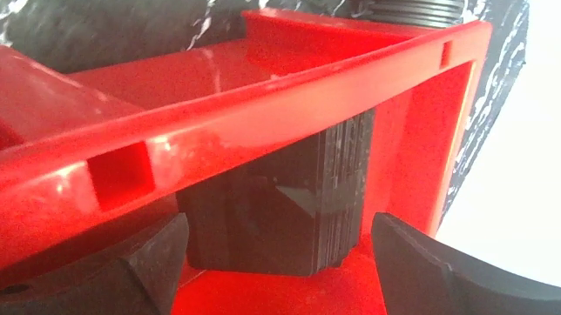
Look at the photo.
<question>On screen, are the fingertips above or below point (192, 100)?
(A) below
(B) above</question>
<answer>(A) below</answer>
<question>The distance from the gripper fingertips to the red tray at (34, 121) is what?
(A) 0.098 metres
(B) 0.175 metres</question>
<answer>(A) 0.098 metres</answer>
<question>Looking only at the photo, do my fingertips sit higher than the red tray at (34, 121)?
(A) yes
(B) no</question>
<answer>(B) no</answer>
